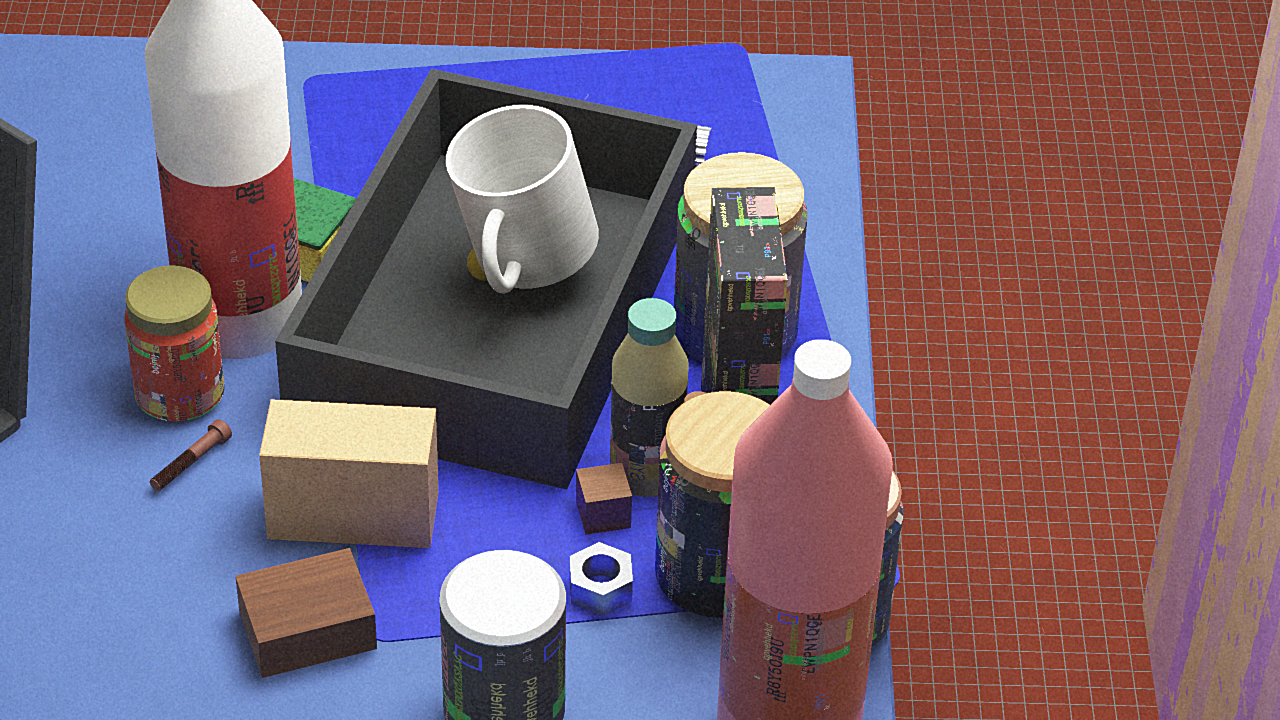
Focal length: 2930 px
Operator: Straight-line distance, the block at pixel [603, 498] to the box at pixel [744, 294] (m)?
Robot: 0.17
Operator: Tell me how far into the scene the can at pixel [503, 639] sits, measured from the camera. Report lengths in m.
Robot: 1.69
Operator: Measure the straight-line distance from the jar at pixel [173, 343] to the can at pixel [503, 639]. Report lengths in m.
Robot: 0.36
Operator: How far would I have to move to get from the spot at pixel [1265, 619] to the spot at pixel [333, 196] in a straight line (m)?
Robot: 0.77
